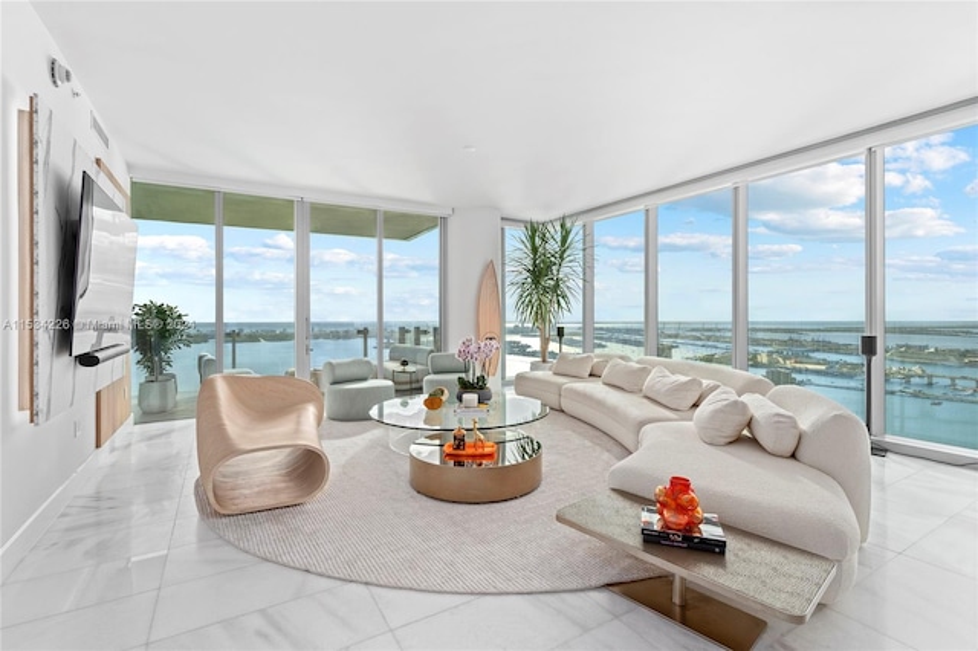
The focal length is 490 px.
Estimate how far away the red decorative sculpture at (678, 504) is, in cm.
197.8
